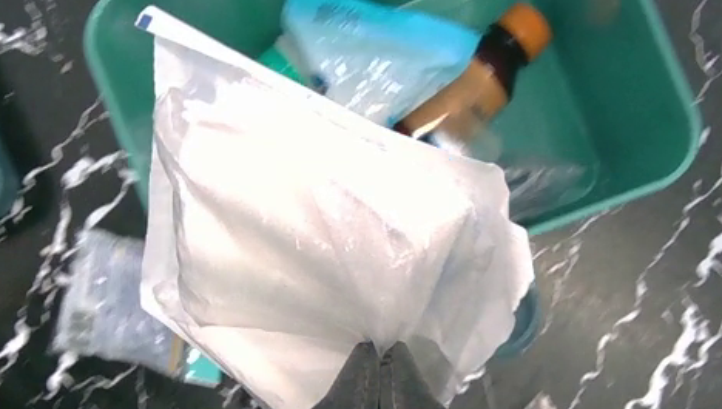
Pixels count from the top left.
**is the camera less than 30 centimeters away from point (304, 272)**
yep

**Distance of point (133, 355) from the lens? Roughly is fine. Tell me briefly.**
From the viewpoint of this photo, point (133, 355) is 39 centimeters away.

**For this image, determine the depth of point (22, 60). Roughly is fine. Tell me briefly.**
From the lens, point (22, 60) is about 42 centimeters away.

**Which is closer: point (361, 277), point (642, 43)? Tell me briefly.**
Of the two, point (361, 277) and point (642, 43), the one nearest the camera is point (361, 277).

